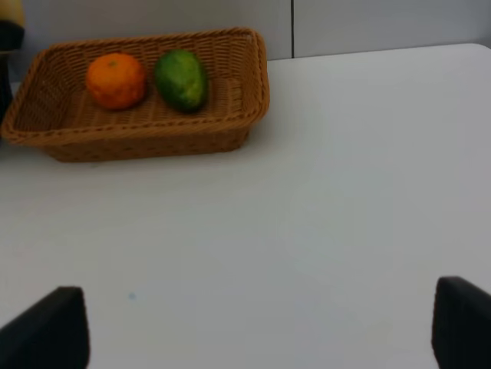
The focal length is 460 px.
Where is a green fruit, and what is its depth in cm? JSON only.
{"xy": [181, 78], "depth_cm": 55.6}
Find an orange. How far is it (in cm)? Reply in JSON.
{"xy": [116, 76], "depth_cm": 57.0}
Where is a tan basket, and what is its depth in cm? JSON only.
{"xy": [54, 117], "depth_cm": 58.7}
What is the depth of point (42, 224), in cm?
48.3
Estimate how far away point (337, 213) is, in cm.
46.1
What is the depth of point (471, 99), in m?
0.567
